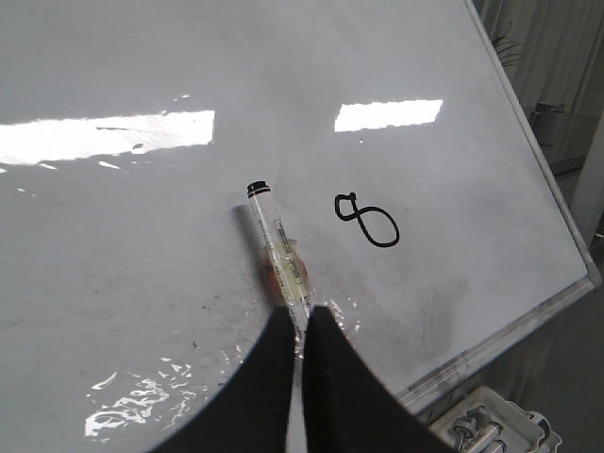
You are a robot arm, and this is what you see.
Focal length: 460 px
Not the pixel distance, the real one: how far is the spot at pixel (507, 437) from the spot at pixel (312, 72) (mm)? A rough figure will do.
About 465 mm, straight-line.
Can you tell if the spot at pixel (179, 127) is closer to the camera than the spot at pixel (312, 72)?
yes
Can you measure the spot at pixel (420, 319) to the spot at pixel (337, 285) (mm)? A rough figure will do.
It's about 90 mm.
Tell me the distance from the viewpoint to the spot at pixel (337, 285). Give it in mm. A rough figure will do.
That's 350 mm.
